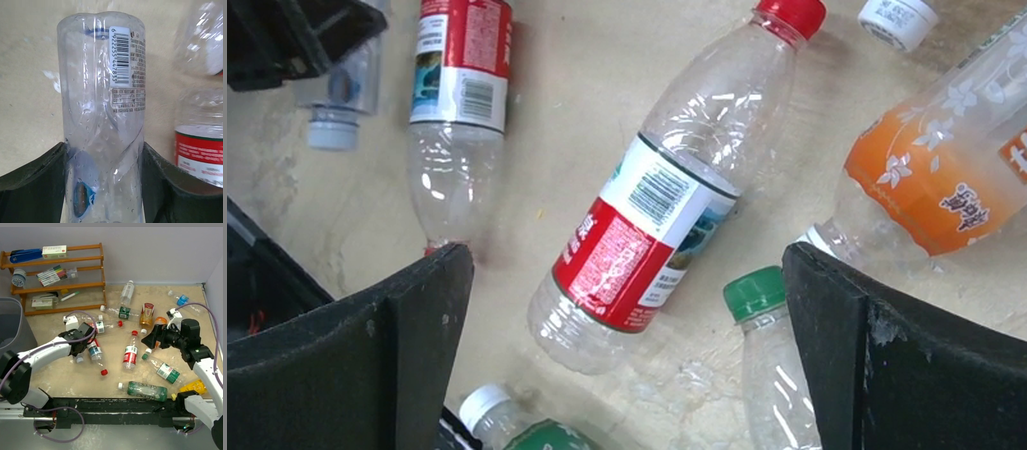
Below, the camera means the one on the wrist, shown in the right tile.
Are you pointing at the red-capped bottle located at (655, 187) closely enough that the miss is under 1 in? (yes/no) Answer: no
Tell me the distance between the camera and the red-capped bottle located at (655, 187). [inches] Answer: approx. 10.5 in
